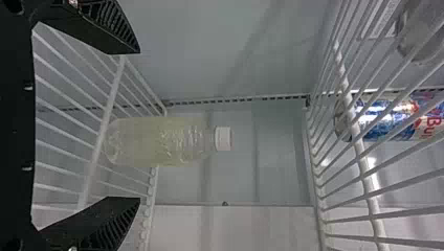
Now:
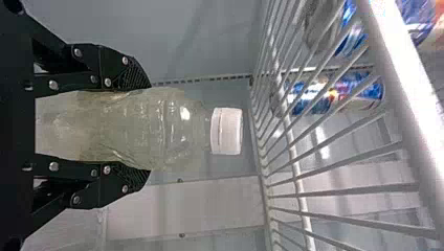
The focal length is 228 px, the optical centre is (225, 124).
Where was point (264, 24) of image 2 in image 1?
[329, 41]
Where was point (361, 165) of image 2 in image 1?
out of view
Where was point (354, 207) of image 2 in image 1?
out of view
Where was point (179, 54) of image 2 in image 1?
[234, 72]
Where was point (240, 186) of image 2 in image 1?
[292, 217]
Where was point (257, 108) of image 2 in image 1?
[314, 130]
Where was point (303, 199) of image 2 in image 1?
[383, 245]
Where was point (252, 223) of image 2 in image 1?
out of view
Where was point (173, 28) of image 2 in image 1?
[231, 45]
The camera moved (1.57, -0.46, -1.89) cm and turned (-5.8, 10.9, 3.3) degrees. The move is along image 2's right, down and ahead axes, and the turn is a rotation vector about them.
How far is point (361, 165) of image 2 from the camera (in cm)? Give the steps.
Match in image 1: out of view, so can't triangulate
Depth by eye ≈ 41.2 cm
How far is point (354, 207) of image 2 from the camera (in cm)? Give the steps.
Match in image 1: out of view, so can't triangulate
Depth by eye ≈ 39.1 cm
